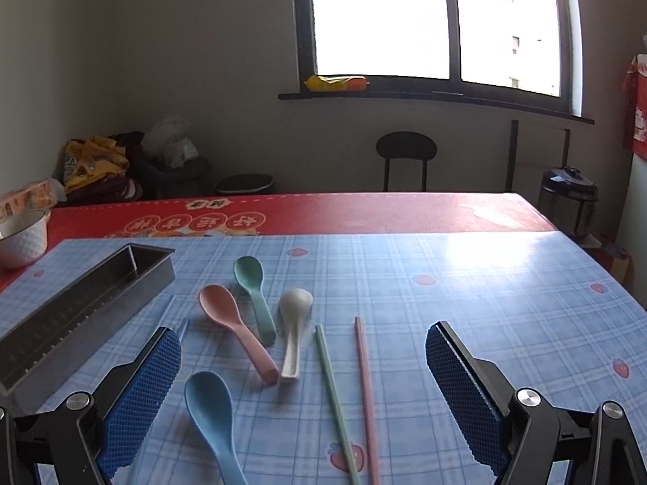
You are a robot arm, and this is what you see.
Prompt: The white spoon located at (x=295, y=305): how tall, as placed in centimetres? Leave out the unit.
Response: 1.7

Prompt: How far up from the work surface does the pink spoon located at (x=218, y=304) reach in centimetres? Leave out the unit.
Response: 2.0

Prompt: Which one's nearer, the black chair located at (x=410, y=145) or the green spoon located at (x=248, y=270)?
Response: green spoon

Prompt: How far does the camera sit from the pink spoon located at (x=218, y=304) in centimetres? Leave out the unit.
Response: 35.4

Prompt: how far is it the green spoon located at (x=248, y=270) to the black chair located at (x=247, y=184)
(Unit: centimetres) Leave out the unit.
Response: 93.0

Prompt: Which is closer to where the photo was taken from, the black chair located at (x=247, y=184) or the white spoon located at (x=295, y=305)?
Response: white spoon

